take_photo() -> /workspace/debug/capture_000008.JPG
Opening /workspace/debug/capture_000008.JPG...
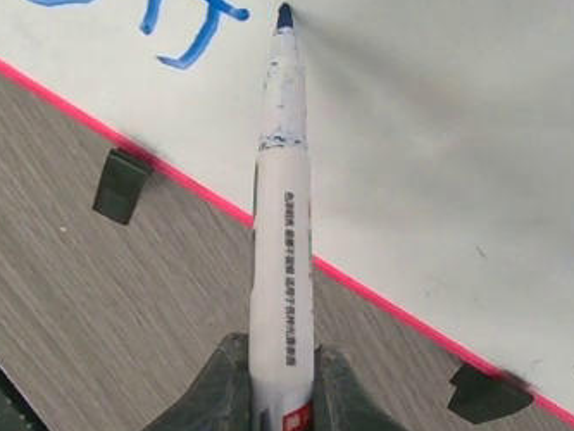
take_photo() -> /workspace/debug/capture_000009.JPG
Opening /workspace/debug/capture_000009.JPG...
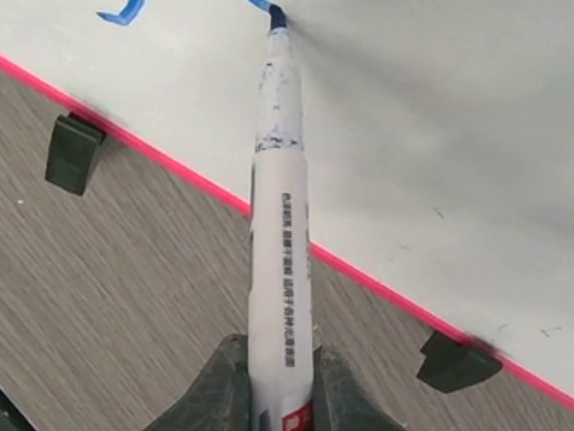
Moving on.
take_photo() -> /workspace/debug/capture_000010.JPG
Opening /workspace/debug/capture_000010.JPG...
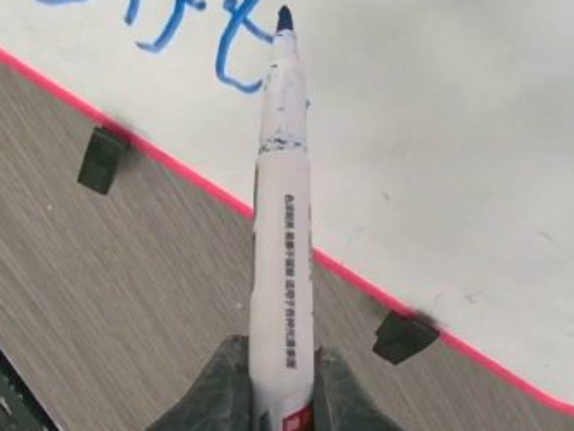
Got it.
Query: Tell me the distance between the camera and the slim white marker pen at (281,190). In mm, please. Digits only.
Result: 128
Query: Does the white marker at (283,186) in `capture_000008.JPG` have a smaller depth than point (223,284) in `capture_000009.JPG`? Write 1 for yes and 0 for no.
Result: 1
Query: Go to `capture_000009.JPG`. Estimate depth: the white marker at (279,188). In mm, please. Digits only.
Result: 128
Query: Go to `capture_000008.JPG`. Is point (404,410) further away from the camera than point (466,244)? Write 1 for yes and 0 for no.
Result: 1
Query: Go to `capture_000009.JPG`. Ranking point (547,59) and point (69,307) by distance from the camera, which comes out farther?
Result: point (69,307)
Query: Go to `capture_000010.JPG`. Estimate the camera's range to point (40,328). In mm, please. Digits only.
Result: 341
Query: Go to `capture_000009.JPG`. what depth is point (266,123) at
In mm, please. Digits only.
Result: 135
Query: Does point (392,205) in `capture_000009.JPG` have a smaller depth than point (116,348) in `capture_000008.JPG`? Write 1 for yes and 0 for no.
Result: 1
